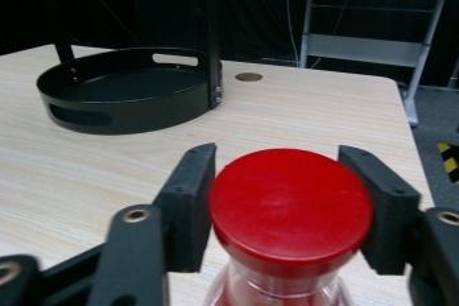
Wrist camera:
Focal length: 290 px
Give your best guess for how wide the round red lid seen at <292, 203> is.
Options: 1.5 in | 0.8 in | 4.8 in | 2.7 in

1.5 in

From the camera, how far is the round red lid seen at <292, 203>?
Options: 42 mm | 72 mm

72 mm

